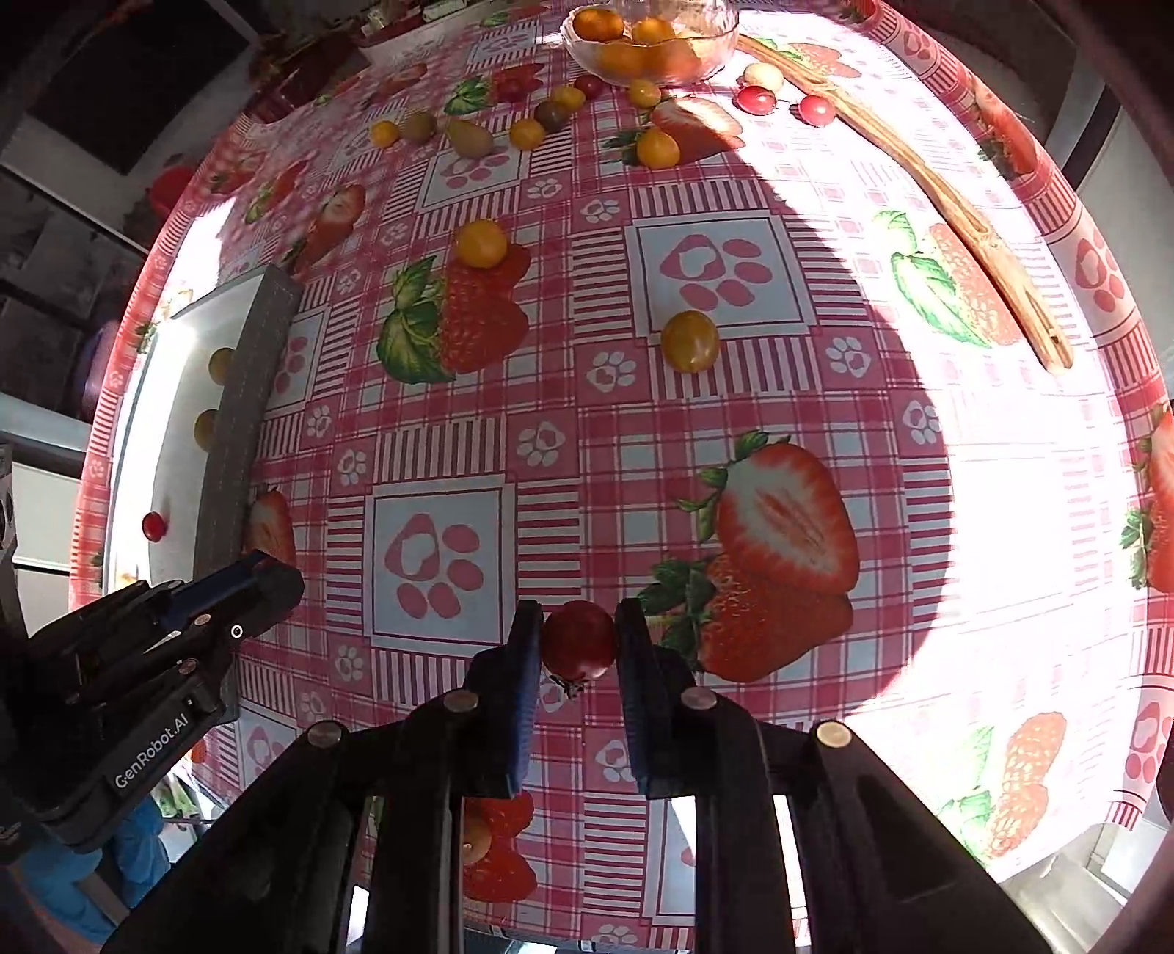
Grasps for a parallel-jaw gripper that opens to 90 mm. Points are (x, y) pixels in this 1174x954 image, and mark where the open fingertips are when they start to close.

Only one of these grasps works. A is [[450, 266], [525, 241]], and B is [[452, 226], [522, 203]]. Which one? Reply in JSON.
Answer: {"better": "A", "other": "misses"}

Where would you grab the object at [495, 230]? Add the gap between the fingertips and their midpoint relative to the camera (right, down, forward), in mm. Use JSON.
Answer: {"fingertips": [[448, 279], [526, 230]], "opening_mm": 45, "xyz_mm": [-43, -120, 194]}

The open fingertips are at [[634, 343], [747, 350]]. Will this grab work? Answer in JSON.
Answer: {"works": true}

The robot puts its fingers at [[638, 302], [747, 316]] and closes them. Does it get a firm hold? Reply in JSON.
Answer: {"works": false, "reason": "slips"}

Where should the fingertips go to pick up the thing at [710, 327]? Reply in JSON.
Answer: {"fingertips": [[635, 351], [746, 351]]}

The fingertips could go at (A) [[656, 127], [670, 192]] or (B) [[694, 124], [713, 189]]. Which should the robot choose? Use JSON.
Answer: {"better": "A", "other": "misses"}

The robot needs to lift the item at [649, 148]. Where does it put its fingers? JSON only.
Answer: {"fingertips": [[619, 160], [696, 154]]}

